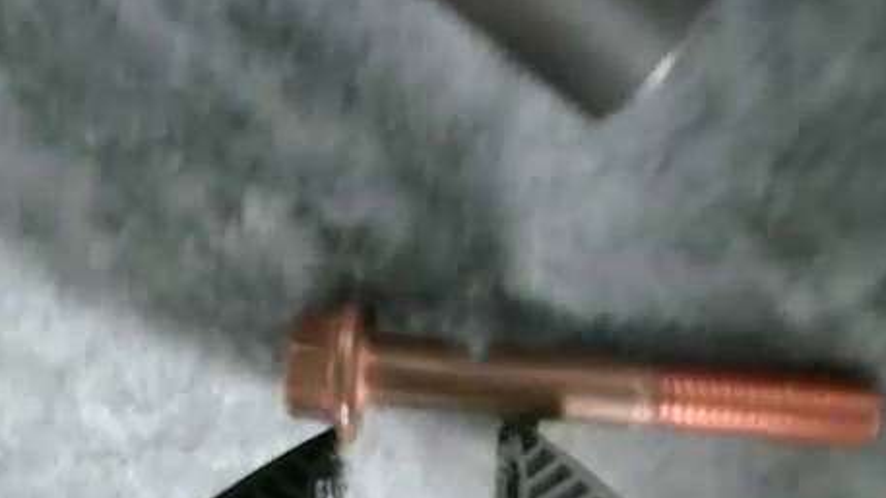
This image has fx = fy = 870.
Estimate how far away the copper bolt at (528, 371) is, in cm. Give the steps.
Physical size ≈ 7.4 cm
Opposite edges: (285, 366), (855, 380)
Apparent size = √((855 - 285)² + (380 - 366)²) = 570 px
Depth = focal length · physical size / apparent size = 870 · 7.4 / 570 = 11.3 cm
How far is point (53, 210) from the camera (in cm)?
12.5
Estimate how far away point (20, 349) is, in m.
0.143
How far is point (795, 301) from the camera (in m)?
0.107
